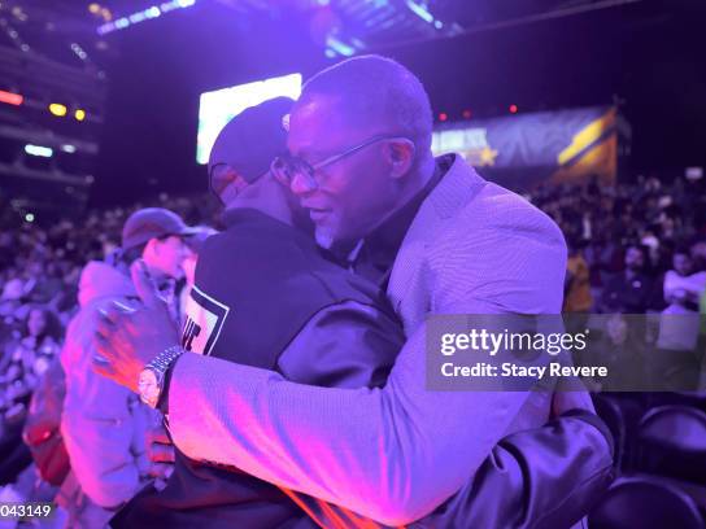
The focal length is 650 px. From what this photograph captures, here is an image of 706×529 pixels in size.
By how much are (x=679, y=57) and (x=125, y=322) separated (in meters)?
15.2

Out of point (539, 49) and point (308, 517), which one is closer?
point (308, 517)

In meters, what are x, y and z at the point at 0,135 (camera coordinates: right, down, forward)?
(-12.96, -4.75, 23.96)

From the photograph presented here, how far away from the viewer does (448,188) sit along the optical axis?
1116mm

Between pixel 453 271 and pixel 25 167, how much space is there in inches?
1116

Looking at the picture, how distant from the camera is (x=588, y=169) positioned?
653 inches

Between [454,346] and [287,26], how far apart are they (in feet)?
40.6

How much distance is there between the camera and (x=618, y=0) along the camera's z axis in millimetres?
12357

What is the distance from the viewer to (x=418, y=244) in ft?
3.40

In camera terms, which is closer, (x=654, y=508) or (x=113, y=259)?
(x=654, y=508)

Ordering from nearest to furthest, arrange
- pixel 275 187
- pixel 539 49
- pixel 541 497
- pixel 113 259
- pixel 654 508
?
1. pixel 541 497
2. pixel 275 187
3. pixel 654 508
4. pixel 113 259
5. pixel 539 49

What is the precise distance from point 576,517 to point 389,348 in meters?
0.43

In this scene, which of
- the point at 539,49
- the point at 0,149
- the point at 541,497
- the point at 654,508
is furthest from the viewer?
the point at 0,149

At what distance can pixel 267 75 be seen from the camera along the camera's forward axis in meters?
12.3

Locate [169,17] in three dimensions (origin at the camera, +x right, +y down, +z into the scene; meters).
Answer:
(-4.11, -5.53, 14.57)

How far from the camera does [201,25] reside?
46.7ft

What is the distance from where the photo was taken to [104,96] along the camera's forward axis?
2236 cm

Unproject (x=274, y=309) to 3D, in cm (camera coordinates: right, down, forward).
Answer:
(-11, 6, 94)

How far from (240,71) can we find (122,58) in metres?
5.26

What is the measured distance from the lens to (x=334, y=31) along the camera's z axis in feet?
45.1

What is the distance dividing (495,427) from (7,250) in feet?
45.7

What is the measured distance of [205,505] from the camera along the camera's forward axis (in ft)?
3.33

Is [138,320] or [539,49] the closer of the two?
[138,320]
